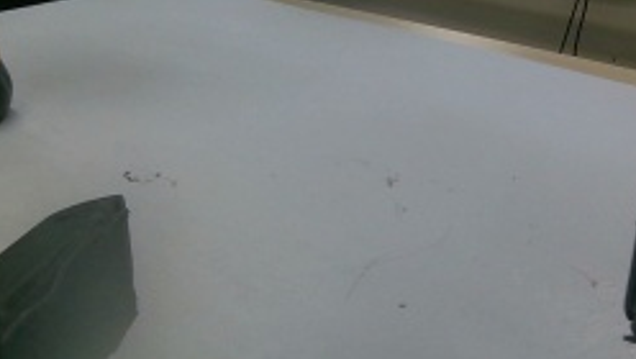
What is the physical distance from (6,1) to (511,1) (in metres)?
1.165

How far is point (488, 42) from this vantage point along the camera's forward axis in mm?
542

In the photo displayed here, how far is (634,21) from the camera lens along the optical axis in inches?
52.24

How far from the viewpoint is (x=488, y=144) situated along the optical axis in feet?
1.022

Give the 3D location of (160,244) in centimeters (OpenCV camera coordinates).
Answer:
(-6.6, 2.8, 23.6)

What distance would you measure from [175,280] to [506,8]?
1.459m

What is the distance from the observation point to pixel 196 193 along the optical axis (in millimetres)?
269

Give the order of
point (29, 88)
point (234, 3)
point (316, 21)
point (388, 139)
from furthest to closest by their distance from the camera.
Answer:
point (234, 3)
point (316, 21)
point (29, 88)
point (388, 139)

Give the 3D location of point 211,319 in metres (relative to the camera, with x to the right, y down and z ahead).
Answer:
(-0.038, 0.050, 0.199)

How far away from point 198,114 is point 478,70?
0.680 feet

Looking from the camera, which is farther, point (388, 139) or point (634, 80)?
point (634, 80)

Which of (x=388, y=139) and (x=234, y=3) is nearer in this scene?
(x=388, y=139)

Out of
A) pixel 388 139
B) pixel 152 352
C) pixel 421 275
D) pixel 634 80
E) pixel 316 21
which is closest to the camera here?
pixel 152 352

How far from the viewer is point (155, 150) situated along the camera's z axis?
12.12 inches

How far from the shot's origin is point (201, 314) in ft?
0.659

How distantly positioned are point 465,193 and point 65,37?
0.381m

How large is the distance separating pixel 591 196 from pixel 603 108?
4.62 inches

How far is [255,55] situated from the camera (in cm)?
43.9

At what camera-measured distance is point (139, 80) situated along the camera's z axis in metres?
0.394

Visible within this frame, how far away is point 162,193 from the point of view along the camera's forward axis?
10.59 inches

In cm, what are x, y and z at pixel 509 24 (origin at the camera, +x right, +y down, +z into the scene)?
(51.4, -41.7, 148.4)

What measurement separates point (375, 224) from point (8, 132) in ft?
0.737

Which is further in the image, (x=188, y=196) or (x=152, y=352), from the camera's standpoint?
(x=188, y=196)
